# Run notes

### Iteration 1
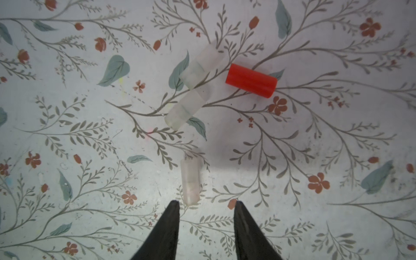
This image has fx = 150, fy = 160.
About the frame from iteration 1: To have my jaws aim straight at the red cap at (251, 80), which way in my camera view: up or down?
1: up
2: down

1


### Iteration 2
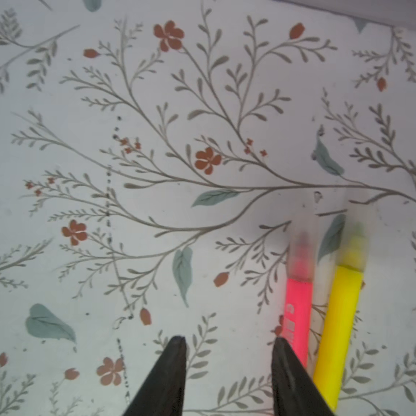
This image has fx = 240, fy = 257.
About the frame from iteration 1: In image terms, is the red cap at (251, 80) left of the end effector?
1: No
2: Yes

1

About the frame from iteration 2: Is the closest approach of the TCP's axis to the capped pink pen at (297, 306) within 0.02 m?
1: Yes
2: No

2

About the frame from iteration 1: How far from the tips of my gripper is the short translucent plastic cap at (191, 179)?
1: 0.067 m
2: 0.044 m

2

